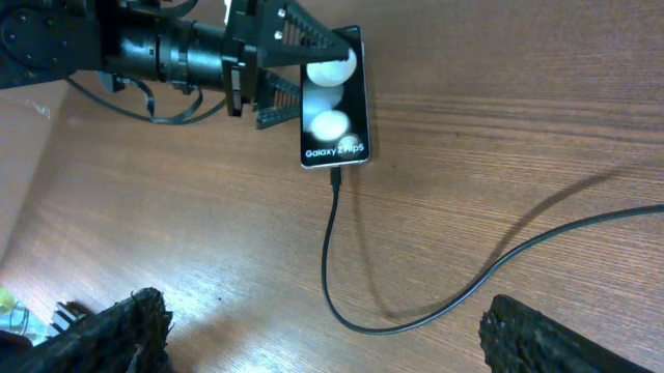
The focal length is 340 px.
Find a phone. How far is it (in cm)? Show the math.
Pixel: (335, 143)
Opposite edges: (302, 98), (366, 95)
Size in the image = √((366 − 302)² + (98 − 95)²) = 64 px
Physical size ≈ 6.9 cm
Depth = focal length × physical size ÷ size in the image = 340 × 6.9 ÷ 64 = 36.7 cm
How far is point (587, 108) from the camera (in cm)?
25.1
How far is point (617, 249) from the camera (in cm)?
22.2
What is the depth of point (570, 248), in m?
0.234
